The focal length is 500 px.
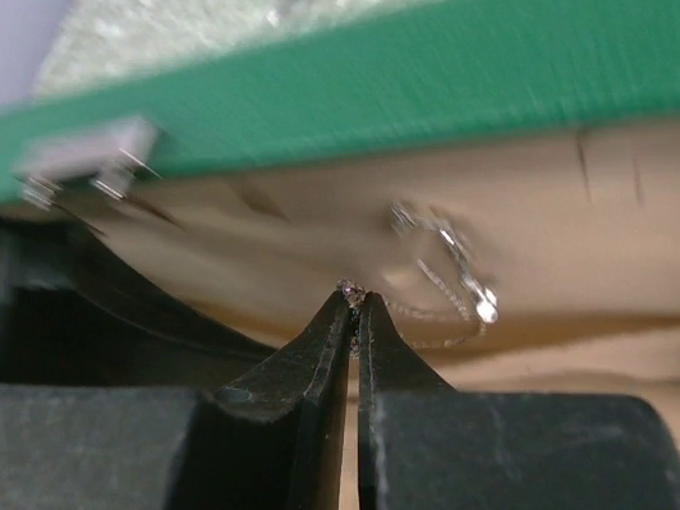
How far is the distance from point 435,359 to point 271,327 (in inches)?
2.76

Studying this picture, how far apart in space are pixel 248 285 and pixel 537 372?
0.370ft

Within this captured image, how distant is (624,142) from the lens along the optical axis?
81mm

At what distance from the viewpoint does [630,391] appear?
0.584 feet

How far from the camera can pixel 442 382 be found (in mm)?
84

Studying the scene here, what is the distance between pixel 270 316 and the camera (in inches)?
8.26

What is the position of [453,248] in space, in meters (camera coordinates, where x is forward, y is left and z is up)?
(0.123, -0.028, 0.002)

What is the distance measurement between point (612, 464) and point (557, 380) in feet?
0.57

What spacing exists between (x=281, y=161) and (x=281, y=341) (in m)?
0.16

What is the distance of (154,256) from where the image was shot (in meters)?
0.18

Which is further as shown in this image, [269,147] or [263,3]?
[263,3]

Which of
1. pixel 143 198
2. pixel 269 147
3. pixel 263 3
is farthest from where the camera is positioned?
pixel 263 3

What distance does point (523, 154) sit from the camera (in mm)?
89

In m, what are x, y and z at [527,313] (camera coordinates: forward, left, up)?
(0.151, -0.057, -0.018)

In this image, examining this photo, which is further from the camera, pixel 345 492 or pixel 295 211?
pixel 345 492

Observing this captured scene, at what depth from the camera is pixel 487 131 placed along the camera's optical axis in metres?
0.06

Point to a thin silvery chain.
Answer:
(445, 286)

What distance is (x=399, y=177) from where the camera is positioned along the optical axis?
0.337ft
